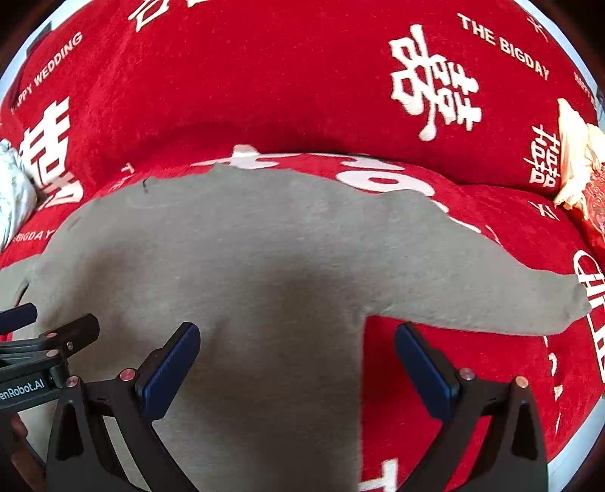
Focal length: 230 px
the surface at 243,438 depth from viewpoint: 9.8 centimetres
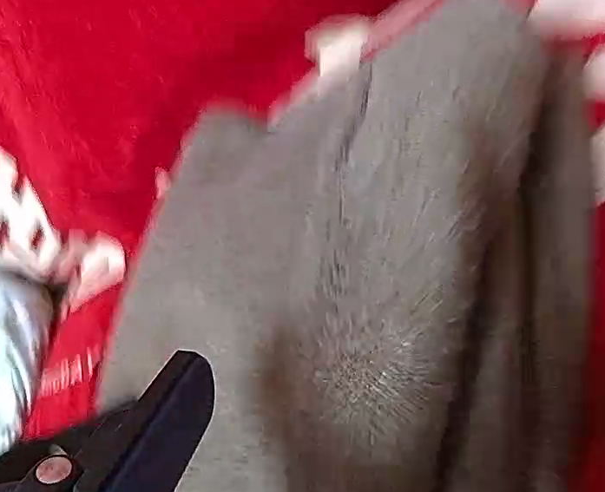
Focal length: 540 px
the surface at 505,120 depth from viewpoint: 13.0 centimetres
